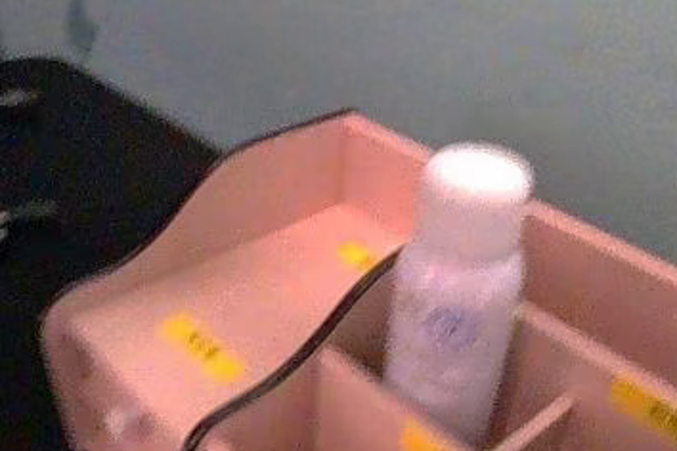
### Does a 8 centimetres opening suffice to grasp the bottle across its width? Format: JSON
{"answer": true}

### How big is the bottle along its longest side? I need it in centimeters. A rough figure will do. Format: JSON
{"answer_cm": 10}

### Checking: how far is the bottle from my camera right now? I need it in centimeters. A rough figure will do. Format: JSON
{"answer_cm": 24}

